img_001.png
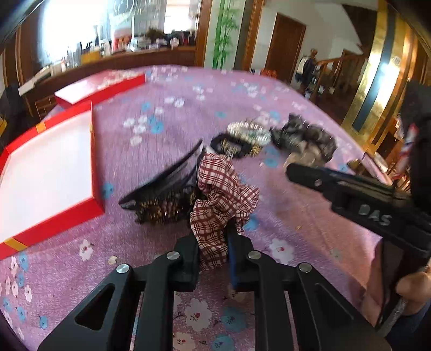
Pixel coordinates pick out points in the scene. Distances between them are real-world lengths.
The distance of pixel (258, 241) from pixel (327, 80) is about 349.6 centimeters.
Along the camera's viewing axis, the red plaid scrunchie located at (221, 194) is 11.0 centimeters out.
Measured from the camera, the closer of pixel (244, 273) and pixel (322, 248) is pixel (244, 273).
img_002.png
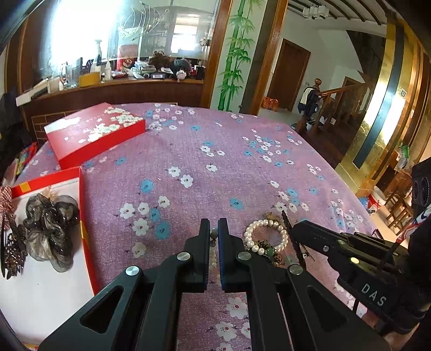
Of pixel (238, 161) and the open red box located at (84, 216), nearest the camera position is the open red box located at (84, 216).
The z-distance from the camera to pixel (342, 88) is 190.5 centimeters.
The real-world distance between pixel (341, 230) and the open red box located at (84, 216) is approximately 45.3 centimeters.
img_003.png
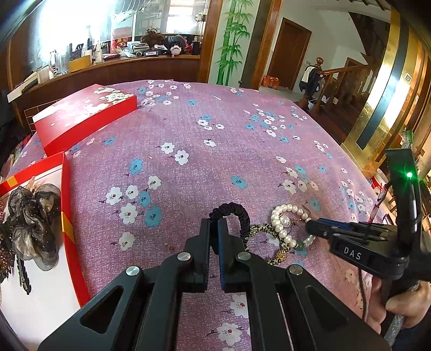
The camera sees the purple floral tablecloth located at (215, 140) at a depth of 29.1 centimeters.
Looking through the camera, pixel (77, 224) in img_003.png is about 14.4 centimeters away.
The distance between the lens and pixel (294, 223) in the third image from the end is 16.2 centimeters.
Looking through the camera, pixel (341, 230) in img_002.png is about 25.7 centimeters away.
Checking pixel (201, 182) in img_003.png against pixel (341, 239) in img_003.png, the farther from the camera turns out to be pixel (201, 182) in img_003.png.
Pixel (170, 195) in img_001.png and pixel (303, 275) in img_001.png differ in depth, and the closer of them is pixel (303, 275) in img_001.png.
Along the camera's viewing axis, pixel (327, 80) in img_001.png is 214.1 centimeters out.
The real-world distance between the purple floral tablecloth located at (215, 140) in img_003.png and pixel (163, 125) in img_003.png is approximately 10.9 centimeters.
